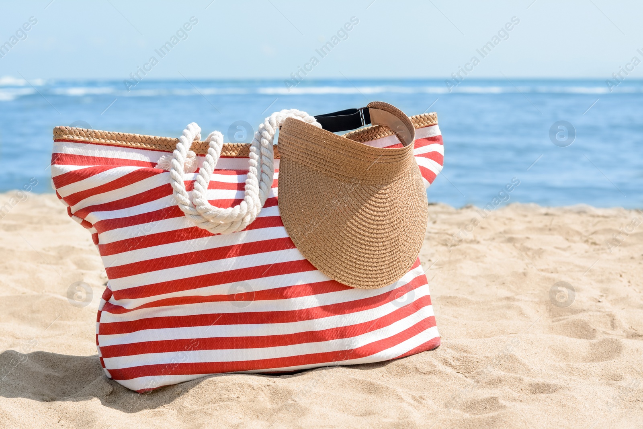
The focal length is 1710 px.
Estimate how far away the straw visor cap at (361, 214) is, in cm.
199.3
